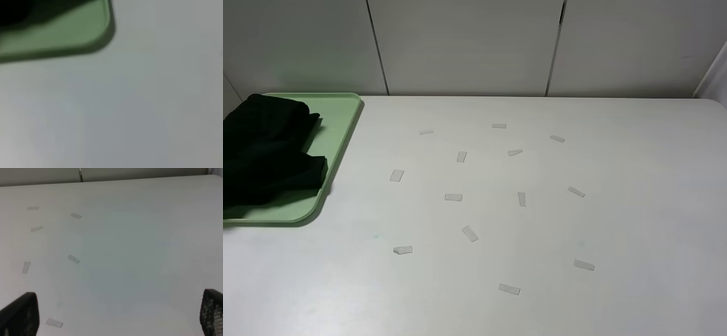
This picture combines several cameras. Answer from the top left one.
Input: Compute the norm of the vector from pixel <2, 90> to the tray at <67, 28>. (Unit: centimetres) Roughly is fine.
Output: Straight line: 9 centimetres.
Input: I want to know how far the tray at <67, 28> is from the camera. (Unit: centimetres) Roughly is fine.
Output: Looks like 41 centimetres.
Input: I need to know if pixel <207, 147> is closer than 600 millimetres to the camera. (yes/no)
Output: Yes
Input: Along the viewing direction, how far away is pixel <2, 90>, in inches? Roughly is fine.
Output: Its depth is about 15 inches.
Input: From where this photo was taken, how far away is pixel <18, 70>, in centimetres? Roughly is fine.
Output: Maybe 39 centimetres.
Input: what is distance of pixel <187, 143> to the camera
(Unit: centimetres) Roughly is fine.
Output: Estimated at 36 centimetres.
